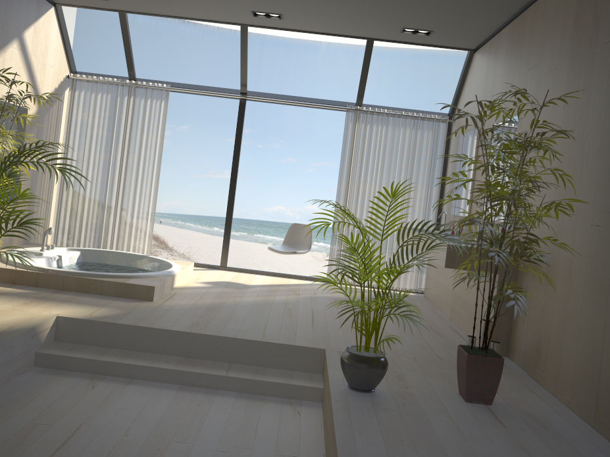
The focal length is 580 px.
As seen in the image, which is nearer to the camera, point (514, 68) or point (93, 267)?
point (514, 68)

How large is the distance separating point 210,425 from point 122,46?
47.4 ft

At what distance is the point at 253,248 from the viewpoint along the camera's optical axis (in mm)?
17234

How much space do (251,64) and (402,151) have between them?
11.1 metres

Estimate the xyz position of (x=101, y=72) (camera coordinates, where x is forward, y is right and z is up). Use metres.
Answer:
(15.32, -5.47, 4.20)

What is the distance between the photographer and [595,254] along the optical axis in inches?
127

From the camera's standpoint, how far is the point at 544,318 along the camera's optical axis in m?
3.80

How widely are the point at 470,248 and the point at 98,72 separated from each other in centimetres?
1432

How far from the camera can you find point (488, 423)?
117 inches

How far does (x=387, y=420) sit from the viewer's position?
2.83 metres

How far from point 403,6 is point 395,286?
3.21m

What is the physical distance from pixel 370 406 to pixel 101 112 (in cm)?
514

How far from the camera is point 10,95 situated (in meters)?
4.21

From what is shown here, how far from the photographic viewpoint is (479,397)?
3231mm

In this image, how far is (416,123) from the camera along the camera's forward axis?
6.77 metres

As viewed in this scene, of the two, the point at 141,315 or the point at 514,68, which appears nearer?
the point at 141,315

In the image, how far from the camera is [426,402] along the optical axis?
3.15 meters

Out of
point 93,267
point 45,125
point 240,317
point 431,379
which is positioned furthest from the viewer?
point 45,125

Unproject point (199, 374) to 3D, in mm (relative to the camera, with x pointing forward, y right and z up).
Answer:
(3707, -665, -913)

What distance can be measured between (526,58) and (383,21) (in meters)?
1.51

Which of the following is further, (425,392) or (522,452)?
(425,392)

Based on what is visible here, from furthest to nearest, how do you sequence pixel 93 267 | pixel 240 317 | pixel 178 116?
pixel 178 116 > pixel 93 267 > pixel 240 317

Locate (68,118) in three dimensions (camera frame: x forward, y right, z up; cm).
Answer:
(676, -280, 130)
